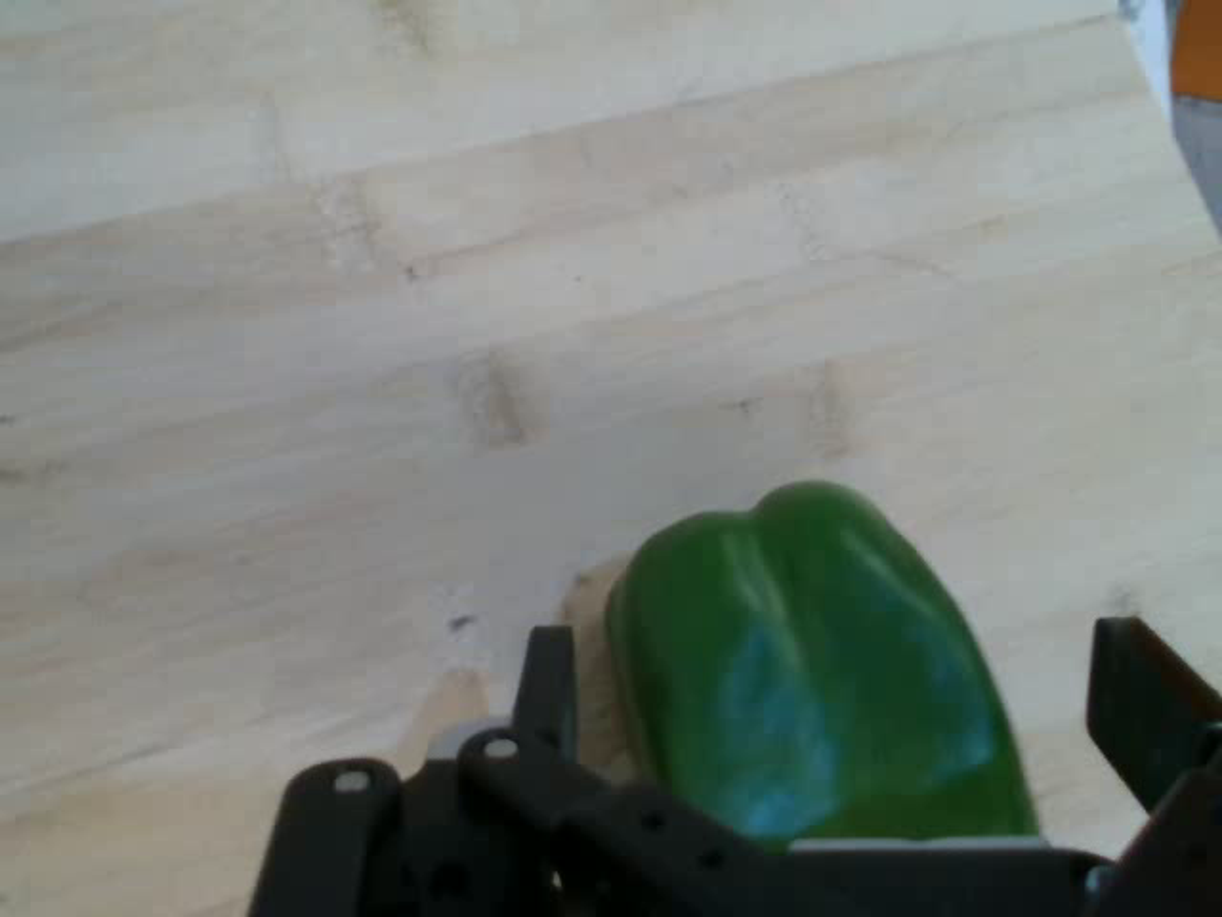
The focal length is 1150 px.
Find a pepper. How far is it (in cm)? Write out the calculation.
Pixel: (808, 696)
Endpoints: (631, 738), (975, 642)
Size in pixels = sqrt((975 - 631)^2 + (738 - 642)^2) = 357 px
Real size: about 6.0 cm
Distance = focal length * real size / size in pixels = 1150 * 6.0 / 357 = 19.3 cm
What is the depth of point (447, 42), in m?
0.271
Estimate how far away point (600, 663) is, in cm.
23.8
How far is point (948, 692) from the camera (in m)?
0.188
